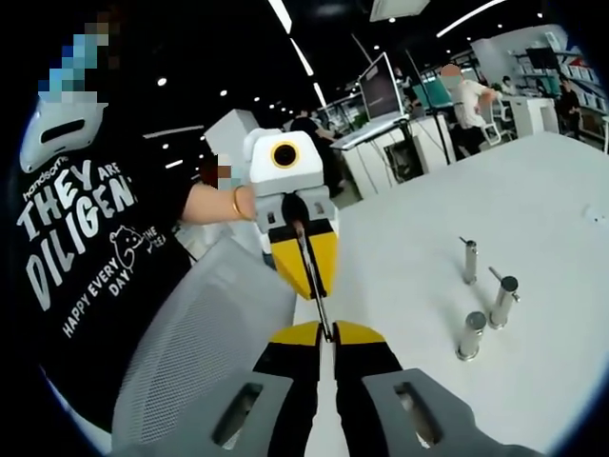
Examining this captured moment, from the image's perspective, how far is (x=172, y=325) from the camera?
0.19 metres

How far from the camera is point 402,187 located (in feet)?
1.75

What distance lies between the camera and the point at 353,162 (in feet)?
6.28

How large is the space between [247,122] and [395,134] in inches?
133.92

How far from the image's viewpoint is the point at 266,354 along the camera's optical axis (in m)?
0.07

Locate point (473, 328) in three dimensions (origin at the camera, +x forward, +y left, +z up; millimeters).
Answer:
(107, -122, -75)

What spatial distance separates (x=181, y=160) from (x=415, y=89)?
4490 millimetres

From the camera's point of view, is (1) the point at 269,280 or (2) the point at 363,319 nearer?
(2) the point at 363,319

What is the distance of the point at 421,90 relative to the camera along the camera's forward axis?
49.31 inches

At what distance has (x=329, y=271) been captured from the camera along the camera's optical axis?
12.7 centimetres

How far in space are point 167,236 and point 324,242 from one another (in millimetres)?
279

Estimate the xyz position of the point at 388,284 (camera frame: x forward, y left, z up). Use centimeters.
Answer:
(27.6, -10.6, -7.6)

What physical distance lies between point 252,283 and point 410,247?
0.915ft

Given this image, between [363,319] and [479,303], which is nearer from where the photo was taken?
[479,303]

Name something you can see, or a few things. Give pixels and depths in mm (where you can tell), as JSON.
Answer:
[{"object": "grey mesh chair", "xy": [201, 352]}, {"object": "cotter pin", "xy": [313, 281], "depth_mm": 127}]

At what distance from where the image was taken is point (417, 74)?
1137mm

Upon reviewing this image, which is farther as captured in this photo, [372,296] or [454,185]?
[454,185]

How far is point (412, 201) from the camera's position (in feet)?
1.44
